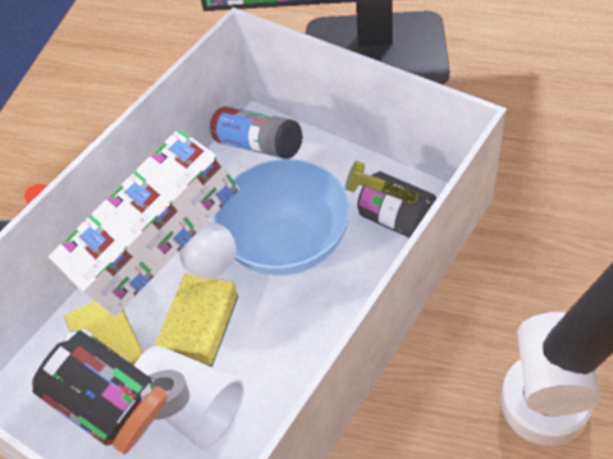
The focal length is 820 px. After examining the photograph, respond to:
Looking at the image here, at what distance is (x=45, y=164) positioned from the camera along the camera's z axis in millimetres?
1199

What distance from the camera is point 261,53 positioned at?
1133 mm

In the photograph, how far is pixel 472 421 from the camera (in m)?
0.908

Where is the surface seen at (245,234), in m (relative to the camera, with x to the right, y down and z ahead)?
(-0.080, 0.007, 1.072)

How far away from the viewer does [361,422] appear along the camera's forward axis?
0.920 meters

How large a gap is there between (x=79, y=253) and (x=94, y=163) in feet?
0.469

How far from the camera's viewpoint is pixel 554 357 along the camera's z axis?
0.788 m

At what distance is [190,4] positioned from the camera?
54.75 inches

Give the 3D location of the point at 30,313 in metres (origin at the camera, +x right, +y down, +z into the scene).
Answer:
(-0.333, 0.102, 1.000)

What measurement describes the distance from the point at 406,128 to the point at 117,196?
388mm

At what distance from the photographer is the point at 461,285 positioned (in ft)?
3.323

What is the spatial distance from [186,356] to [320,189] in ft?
0.915

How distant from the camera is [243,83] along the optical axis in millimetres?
1197

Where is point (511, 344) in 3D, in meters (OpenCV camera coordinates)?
(0.240, 0.135, 0.959)

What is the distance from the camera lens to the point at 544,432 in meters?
0.859
